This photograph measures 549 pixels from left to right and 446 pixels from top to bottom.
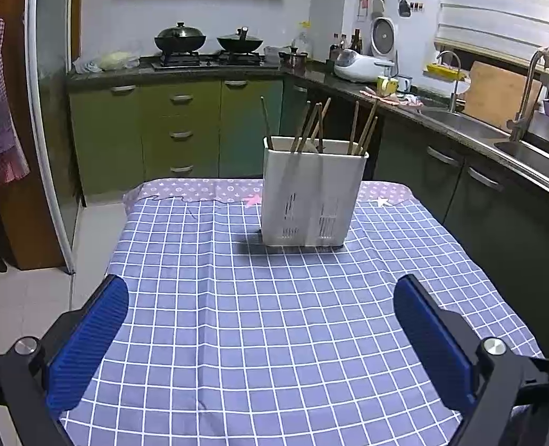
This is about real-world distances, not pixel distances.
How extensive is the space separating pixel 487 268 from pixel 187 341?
0.934 m

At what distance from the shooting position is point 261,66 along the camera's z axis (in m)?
1.781

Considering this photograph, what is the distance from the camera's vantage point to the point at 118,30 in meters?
1.660

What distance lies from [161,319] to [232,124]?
5.481 ft

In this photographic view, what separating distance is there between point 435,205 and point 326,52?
158.5 centimetres

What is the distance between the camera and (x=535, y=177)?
2.221 feet

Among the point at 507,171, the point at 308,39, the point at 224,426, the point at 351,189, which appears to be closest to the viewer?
the point at 224,426

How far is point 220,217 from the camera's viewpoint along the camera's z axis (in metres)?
0.556

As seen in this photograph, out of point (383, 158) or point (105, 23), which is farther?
point (105, 23)

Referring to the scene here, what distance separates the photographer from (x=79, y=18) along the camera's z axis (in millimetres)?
1474

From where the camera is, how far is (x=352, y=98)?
1.302 metres

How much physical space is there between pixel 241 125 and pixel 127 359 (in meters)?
1.755

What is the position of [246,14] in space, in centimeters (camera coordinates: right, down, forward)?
(-18.9, -149.4, 197.3)

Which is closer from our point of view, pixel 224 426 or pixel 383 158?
pixel 224 426

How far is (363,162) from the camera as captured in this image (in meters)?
0.433

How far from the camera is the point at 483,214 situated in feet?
2.803

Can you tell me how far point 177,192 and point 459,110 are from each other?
136.0 cm

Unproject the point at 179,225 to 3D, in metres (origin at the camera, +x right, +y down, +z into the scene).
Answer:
(-0.157, 0.006, 0.522)

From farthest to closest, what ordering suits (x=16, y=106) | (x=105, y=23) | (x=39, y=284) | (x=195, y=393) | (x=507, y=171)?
1. (x=105, y=23)
2. (x=39, y=284)
3. (x=16, y=106)
4. (x=507, y=171)
5. (x=195, y=393)

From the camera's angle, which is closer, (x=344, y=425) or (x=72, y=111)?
(x=344, y=425)

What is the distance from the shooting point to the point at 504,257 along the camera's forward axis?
2.615 ft

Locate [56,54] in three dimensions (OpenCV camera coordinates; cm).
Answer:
(-106.8, -79.5, 115.0)

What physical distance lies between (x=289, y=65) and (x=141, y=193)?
1.719 m
